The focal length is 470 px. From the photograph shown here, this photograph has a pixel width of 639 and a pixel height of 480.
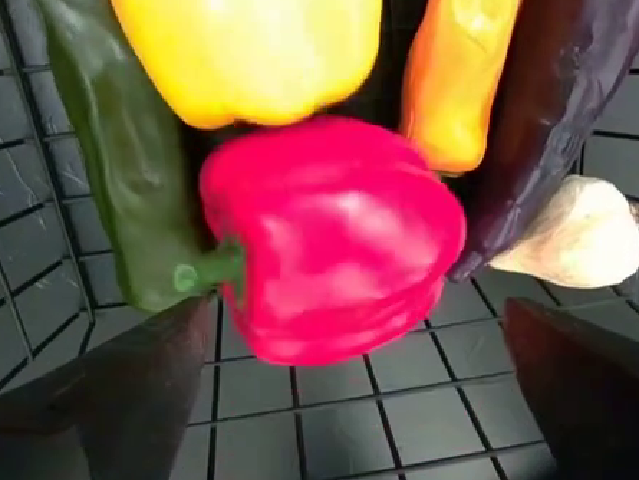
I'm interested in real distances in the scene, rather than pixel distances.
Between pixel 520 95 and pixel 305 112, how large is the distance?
8.7 cm

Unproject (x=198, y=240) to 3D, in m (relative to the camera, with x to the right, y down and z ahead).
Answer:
(-0.043, 0.000, 0.170)

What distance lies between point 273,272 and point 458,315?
13.4cm

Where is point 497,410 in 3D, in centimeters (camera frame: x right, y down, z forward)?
(9.6, 9.2, 25.2)

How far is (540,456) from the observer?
26.4cm

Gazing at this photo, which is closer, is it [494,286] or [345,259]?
[345,259]

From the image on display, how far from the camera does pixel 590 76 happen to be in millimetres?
159

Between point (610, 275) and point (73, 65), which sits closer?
point (73, 65)

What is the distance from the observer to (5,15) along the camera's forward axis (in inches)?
6.71

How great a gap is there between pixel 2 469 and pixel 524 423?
26.8 cm

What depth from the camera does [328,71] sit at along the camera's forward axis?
124 mm

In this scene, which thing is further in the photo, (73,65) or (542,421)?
(73,65)

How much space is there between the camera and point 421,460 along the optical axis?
257 mm

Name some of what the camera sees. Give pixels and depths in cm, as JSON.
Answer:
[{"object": "orange carrot", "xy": [463, 74], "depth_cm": 15.8}, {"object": "purple eggplant", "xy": [557, 104], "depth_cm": 16.3}, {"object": "yellow pepper", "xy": [247, 45], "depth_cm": 12.2}, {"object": "red pepper", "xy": [326, 240], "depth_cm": 12.8}, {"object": "green cucumber", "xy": [132, 160], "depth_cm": 15.7}, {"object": "white garlic", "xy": [577, 232], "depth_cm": 18.3}]

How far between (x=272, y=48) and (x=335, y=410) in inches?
7.18

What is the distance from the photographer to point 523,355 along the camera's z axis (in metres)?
0.099

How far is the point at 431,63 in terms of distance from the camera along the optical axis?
159 mm

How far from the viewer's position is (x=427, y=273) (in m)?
0.136
